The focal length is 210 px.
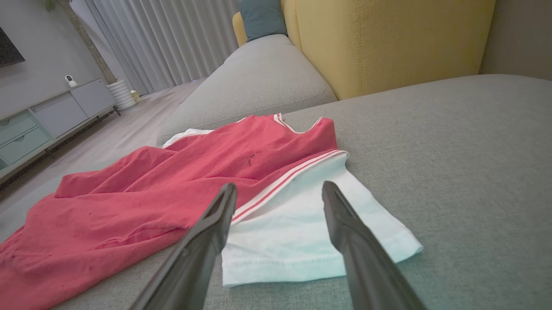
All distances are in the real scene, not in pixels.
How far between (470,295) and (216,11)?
389.3 cm

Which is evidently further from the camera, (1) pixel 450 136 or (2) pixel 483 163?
(1) pixel 450 136

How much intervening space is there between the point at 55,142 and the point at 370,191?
290.3cm

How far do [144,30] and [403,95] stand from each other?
4.113 meters

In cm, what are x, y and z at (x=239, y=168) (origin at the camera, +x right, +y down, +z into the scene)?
(-3.8, -0.4, 22.4)

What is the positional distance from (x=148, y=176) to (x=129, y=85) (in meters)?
4.343

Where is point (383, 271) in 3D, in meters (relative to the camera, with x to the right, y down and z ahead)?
(0.032, 0.030, 0.063)

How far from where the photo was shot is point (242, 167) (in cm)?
22.5

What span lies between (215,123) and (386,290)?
0.592m

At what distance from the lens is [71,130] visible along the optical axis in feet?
6.856

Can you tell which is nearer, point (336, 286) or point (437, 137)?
point (336, 286)

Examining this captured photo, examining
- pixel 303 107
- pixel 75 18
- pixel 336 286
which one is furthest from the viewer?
pixel 75 18

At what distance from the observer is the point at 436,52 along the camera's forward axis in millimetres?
438

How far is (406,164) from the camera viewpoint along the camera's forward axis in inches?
8.01

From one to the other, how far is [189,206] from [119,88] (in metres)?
3.611

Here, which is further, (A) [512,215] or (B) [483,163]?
(B) [483,163]

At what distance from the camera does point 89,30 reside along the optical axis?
9.591 ft

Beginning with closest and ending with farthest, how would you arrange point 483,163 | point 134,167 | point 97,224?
point 483,163 → point 97,224 → point 134,167

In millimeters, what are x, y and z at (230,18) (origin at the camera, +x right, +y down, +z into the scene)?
(-663, -2262, 3062)

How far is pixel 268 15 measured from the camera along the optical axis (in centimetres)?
228.5

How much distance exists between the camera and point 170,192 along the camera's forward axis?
22.0cm

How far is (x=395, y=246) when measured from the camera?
0.143 metres

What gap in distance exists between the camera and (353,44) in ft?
1.514
